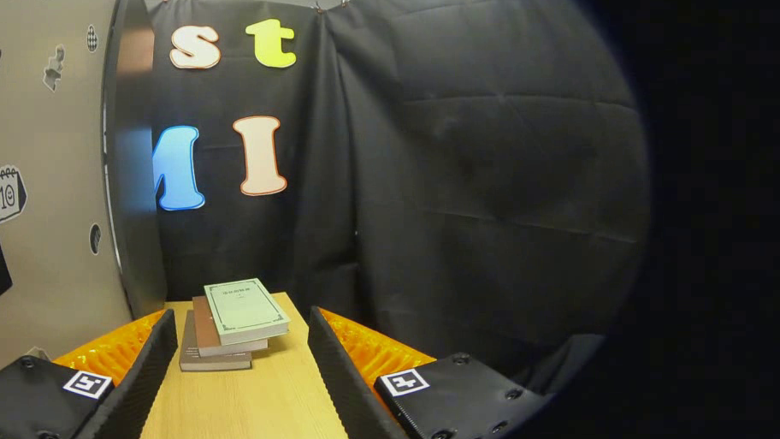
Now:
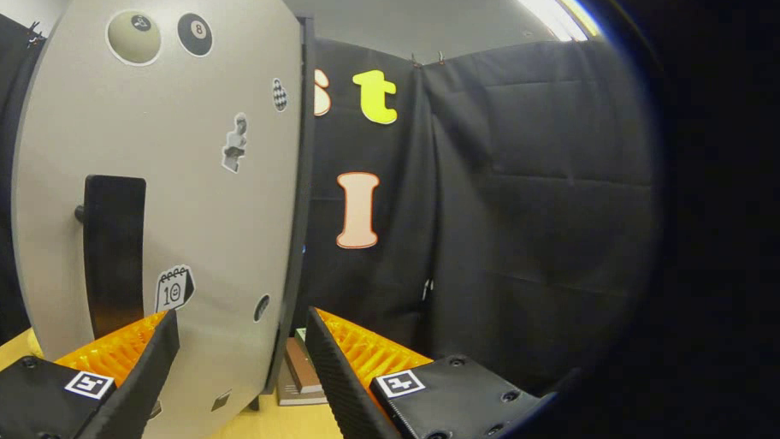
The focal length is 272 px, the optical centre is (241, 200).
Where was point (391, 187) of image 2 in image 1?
[297, 130]
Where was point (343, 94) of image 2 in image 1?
[236, 45]
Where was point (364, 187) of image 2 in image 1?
[264, 131]
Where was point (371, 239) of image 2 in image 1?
[280, 183]
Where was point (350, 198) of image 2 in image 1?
[249, 143]
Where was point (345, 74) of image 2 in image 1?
[237, 27]
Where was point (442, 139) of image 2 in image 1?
[349, 75]
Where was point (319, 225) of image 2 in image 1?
[217, 173]
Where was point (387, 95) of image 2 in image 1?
[283, 40]
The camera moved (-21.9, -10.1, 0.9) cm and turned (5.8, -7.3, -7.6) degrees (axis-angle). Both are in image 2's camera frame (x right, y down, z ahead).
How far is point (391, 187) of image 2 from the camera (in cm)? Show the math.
In image 1: (297, 130)
Lens distortion: too large to triangulate
Estimated depth: about 91.4 cm
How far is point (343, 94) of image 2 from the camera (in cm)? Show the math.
In image 1: (236, 45)
Lens distortion: too large to triangulate
Estimated depth: about 91.5 cm
